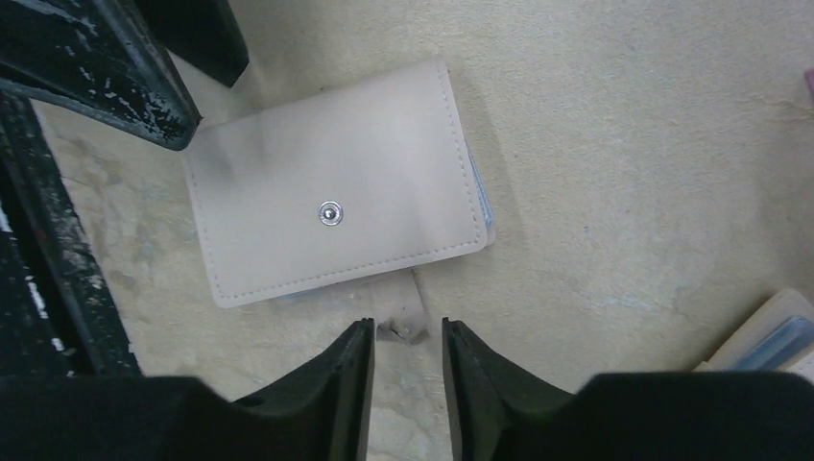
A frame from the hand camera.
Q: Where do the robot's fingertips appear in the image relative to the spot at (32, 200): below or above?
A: below
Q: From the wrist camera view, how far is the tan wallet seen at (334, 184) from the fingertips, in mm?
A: 60 mm
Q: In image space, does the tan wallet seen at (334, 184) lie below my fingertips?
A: no
